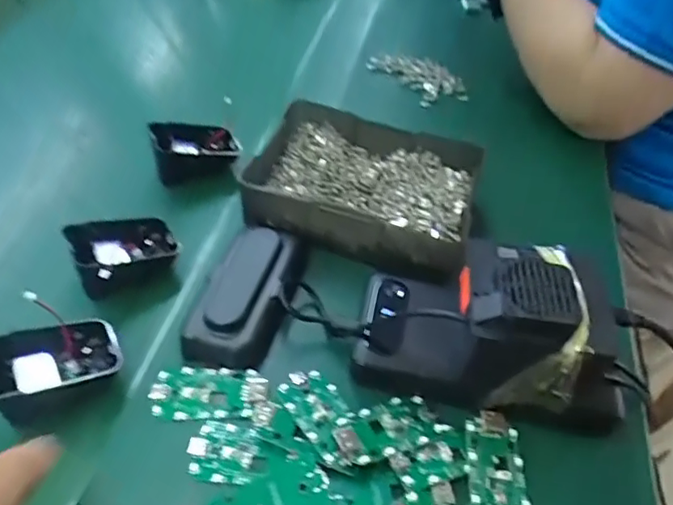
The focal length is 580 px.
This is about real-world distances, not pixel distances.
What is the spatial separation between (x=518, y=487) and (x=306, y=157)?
0.28 m

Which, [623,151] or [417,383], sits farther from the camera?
[623,151]

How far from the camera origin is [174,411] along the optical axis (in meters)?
0.32

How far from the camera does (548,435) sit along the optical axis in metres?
0.33

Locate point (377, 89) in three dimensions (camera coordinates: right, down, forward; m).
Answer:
(0.043, -0.173, 0.611)

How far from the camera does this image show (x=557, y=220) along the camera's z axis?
66.0cm

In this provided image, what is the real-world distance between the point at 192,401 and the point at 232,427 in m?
0.03

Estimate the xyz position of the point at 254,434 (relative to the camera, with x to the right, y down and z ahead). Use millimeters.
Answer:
(-45, 99, 315)

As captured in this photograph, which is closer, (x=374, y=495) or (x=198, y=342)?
(x=374, y=495)

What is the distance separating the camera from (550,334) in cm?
28.5

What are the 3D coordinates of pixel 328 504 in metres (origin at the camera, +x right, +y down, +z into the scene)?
(-0.004, 0.126, 0.287)

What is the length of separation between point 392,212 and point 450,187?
5.1 centimetres

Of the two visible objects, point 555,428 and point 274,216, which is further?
point 274,216

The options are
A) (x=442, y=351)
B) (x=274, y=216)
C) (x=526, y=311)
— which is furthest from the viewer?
(x=274, y=216)

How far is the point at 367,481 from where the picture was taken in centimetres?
30.2

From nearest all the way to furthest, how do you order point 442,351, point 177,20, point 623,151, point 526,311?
point 526,311 < point 442,351 < point 623,151 < point 177,20

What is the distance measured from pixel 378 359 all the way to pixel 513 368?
7.4cm

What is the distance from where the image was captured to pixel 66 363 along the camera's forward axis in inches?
13.26

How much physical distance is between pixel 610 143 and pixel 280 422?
40.3cm

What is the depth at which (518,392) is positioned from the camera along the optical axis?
12.47 inches

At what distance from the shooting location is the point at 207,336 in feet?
1.11

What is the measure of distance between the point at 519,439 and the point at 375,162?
0.23m

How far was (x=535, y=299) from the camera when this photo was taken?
29.3 centimetres
